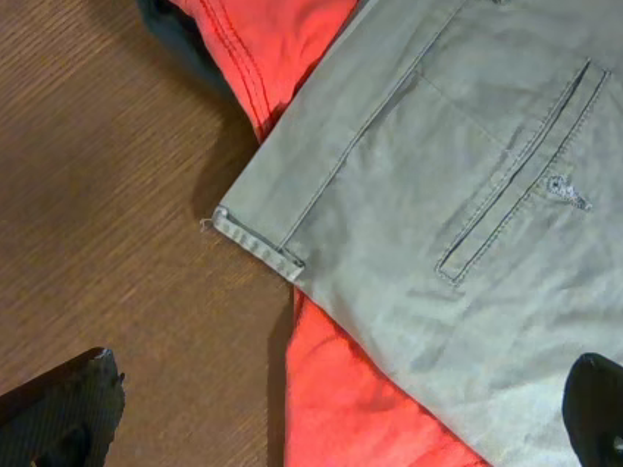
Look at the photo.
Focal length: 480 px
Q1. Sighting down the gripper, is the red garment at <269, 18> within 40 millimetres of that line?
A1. no

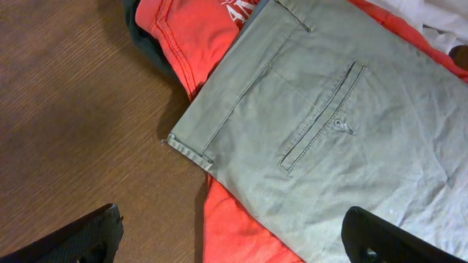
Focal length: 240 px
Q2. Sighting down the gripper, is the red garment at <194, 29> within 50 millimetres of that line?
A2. no

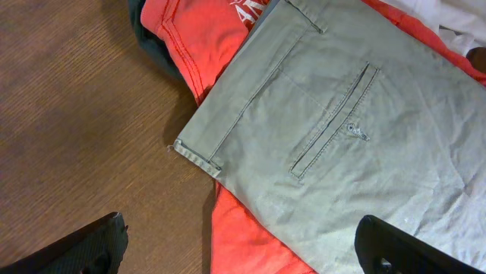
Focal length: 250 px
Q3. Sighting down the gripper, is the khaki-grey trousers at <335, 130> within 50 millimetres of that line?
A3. no

